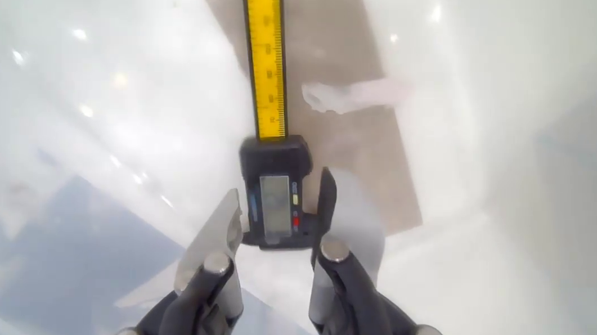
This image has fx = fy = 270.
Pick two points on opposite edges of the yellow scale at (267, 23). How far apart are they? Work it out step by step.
Actual size ≈ 1.4 cm
Opposite edges: (246, 25), (282, 22)
Apparent size = sqrt((282 - 246)^2 + (25 - 22)^2) = 36 px
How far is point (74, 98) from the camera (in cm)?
13.1
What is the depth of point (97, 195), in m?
0.163
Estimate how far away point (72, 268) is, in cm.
19.9
